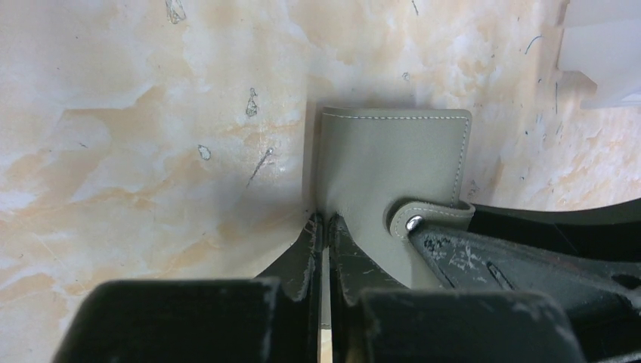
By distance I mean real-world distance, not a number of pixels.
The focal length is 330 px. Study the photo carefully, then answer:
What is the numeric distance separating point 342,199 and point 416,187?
37mm

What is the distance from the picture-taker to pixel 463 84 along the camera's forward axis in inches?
7.10

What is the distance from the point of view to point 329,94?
14.0 centimetres

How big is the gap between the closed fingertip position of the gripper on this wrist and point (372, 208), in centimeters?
2.3

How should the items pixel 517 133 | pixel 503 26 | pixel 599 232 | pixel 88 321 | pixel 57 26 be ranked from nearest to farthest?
1. pixel 88 321
2. pixel 57 26
3. pixel 599 232
4. pixel 503 26
5. pixel 517 133

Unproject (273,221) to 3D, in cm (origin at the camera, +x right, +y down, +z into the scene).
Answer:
(-2.3, 1.8, 14.2)

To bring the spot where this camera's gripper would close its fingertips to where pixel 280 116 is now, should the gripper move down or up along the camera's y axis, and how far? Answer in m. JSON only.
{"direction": "up", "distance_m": 0.046}

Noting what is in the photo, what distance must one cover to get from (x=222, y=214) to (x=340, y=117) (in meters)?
0.062

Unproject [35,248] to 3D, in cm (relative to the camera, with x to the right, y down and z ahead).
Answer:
(-9.1, 2.1, 10.1)

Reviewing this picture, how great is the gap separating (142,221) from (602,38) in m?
0.265

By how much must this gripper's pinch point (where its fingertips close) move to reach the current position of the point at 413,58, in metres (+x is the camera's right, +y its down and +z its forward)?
(0.043, -0.079, 0.009)

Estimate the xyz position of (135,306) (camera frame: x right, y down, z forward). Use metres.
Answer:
(-0.019, 0.012, 0.032)

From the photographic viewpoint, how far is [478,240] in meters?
0.141

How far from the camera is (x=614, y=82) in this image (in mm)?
194

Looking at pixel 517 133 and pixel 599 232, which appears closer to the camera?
pixel 599 232

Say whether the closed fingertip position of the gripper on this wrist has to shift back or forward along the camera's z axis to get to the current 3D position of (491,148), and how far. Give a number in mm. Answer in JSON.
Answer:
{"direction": "forward", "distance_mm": 60}

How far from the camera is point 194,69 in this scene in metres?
0.111

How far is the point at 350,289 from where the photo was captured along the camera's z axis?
7.2 centimetres

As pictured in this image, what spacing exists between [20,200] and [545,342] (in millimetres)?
131

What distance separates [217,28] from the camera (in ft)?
0.366

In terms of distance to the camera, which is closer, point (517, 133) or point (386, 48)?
point (386, 48)

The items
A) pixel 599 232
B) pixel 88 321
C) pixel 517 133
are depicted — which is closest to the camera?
pixel 88 321

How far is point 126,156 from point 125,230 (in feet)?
0.086

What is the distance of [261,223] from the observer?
14.0 cm

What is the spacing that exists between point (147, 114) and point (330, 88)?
0.071 m

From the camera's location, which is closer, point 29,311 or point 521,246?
point 29,311

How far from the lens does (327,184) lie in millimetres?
143
